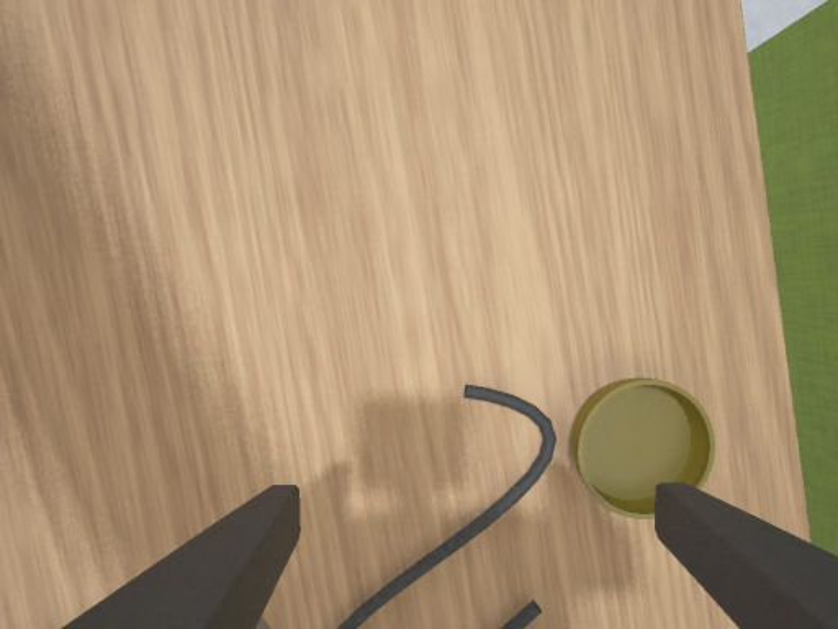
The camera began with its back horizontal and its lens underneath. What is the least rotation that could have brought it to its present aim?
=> 5 degrees
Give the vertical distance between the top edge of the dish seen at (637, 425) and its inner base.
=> 0.4 inches
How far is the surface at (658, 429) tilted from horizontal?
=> 0 degrees
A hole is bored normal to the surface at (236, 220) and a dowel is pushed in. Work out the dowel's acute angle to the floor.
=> 90 degrees
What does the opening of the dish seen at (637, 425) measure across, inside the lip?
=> 2.0 inches
